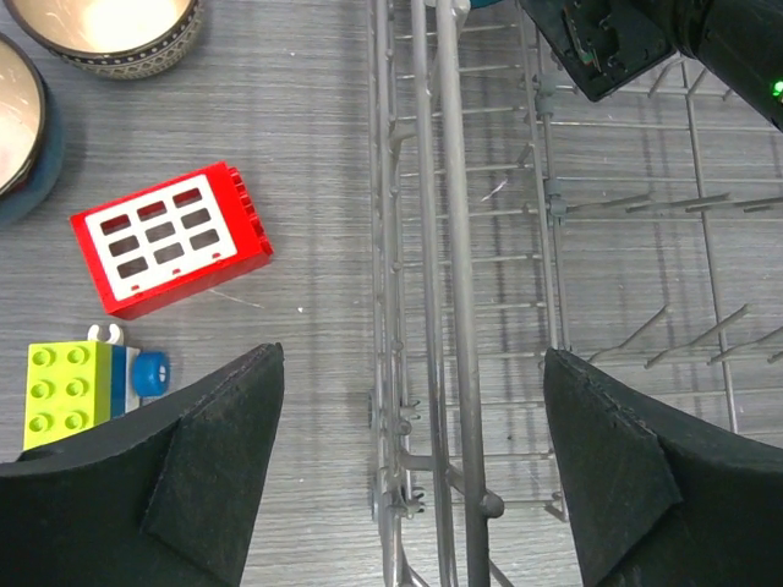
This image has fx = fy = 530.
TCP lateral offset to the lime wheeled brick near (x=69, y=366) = left: 0.173 m
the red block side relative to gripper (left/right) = left
